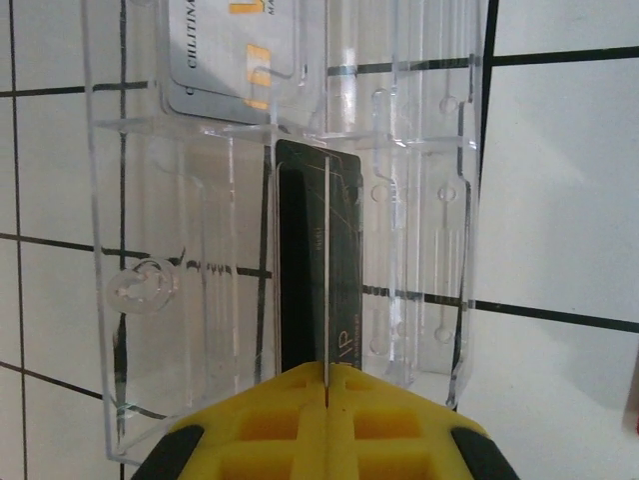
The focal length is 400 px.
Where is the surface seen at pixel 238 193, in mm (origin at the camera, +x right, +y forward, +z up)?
(-42, 206, 25)

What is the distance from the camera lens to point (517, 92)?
0.15 metres

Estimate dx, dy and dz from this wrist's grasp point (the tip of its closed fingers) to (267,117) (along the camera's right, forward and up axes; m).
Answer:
(-0.017, 0.028, 0.073)

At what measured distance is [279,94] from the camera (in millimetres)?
123

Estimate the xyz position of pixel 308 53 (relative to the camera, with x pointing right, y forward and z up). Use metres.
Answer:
(-0.003, 0.129, 0.062)

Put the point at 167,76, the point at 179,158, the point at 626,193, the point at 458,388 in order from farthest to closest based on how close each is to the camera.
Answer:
the point at 179,158 > the point at 458,388 > the point at 626,193 > the point at 167,76

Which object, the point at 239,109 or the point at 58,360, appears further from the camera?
the point at 58,360

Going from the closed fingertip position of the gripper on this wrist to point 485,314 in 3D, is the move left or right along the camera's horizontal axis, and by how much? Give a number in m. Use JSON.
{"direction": "right", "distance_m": 0.070}

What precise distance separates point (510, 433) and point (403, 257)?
0.09m

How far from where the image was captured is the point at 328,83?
18.2cm

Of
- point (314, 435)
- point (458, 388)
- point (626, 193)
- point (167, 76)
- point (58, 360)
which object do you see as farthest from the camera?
point (58, 360)

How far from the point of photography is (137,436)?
9.92 inches

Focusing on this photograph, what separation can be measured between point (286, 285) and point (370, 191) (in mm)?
80

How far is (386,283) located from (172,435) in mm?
131

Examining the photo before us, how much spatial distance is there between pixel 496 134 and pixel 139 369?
0.24 metres

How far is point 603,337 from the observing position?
0.15 meters

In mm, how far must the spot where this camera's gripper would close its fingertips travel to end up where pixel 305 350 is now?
22

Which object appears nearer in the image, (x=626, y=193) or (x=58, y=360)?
(x=626, y=193)

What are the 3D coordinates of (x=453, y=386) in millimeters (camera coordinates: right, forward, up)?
(60, 173, -64)

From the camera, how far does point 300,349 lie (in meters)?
0.12

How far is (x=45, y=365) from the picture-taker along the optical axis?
28.1 cm

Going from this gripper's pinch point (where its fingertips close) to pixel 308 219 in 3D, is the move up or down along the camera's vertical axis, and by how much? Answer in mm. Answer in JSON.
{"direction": "up", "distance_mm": 41}

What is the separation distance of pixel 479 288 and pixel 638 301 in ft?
0.18

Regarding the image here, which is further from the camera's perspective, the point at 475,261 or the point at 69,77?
the point at 69,77

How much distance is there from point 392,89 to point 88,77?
0.19 m

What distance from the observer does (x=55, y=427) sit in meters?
0.28

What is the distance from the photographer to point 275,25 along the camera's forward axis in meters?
0.12
